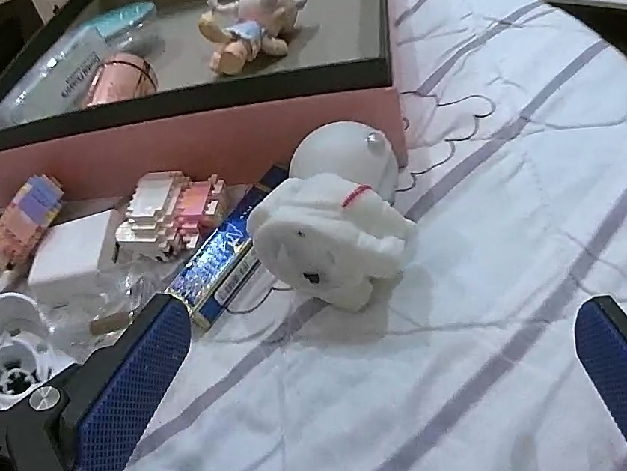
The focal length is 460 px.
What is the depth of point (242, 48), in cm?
26.1
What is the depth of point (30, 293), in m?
0.18
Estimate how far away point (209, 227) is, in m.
0.19
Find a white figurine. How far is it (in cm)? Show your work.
Position in the image: (323, 232)
Opposite edges: (275, 189), (375, 278)
Span in the image = sqrt((375 - 275)**2 + (278 - 189)**2) = 134 px
Physical span ~ 4.5 cm
Distance from the camera = focal length * physical span / span in the image = 460 * 4.5 / 134 = 15.4 cm
